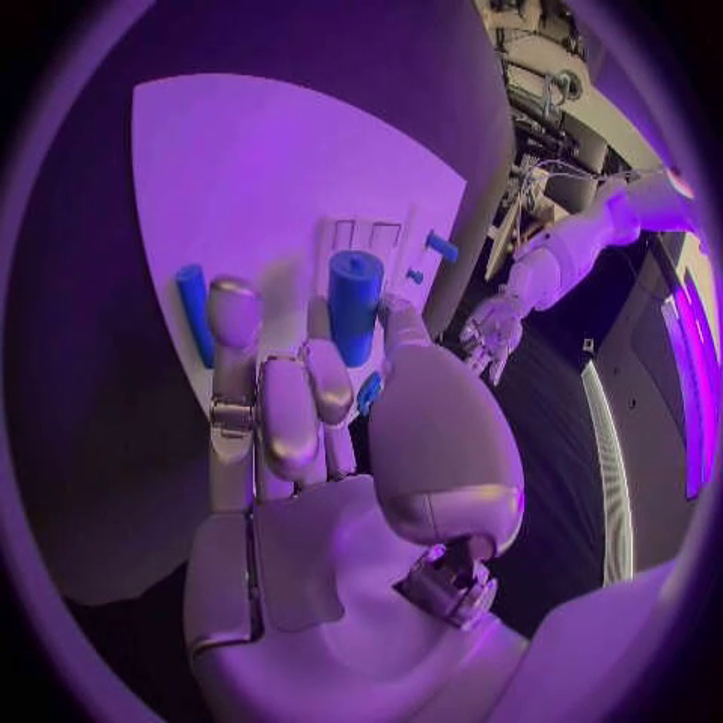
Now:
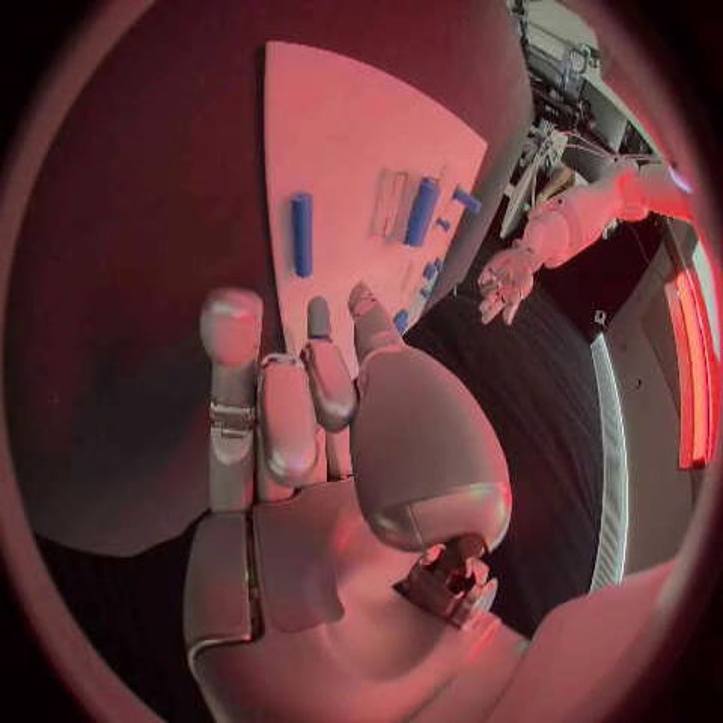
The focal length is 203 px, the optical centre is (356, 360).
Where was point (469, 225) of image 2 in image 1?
[445, 276]
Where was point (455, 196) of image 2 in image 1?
[429, 243]
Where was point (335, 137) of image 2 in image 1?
[241, 183]
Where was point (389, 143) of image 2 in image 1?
[328, 183]
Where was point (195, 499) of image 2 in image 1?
[146, 566]
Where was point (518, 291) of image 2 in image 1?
[506, 343]
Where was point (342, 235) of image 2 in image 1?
[271, 305]
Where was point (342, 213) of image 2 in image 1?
[266, 278]
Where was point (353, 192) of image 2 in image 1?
[279, 250]
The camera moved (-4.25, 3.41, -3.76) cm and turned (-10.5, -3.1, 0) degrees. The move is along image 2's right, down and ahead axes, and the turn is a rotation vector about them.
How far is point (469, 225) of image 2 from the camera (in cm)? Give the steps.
Match in image 1: (445, 276)
Lens distortion: too large to triangulate
Depth ≈ 43.0 cm
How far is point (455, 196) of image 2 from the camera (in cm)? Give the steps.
Match in image 1: (429, 243)
Lens distortion: too large to triangulate
Depth ≈ 25.4 cm
